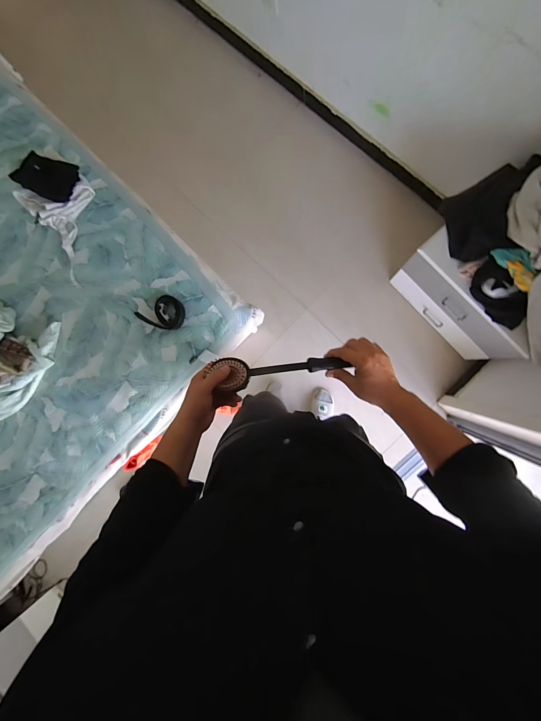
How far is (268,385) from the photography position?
1.536 meters

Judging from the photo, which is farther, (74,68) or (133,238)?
(74,68)

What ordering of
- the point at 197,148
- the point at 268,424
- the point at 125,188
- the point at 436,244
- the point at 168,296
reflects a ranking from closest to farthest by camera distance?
the point at 268,424 → the point at 436,244 → the point at 168,296 → the point at 125,188 → the point at 197,148

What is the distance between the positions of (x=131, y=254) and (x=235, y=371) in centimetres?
92.1

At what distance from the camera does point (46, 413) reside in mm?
1230

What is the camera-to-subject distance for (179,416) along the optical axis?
545 millimetres

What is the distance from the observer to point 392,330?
57.78 inches

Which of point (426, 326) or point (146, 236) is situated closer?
point (146, 236)

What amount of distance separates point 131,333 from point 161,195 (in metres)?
1.076

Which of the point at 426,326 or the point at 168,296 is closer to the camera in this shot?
the point at 168,296

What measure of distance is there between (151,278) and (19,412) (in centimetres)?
80.7

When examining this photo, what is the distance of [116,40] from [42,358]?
6.622 feet

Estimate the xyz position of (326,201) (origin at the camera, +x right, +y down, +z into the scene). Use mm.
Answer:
(308, -880, 1621)

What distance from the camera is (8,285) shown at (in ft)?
4.170

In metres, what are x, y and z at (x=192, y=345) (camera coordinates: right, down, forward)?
(-0.308, -0.058, 1.163)

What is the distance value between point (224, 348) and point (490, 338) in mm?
1004

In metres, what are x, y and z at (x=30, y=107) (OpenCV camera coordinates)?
(-1.048, -1.105, 1.282)

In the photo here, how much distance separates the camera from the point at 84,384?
3.988ft

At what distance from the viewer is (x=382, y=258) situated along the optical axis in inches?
59.28

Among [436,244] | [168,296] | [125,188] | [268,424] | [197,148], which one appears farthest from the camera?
[197,148]

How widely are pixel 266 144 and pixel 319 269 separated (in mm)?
801

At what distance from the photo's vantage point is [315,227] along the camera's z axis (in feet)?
5.406

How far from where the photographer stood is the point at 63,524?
127.9cm
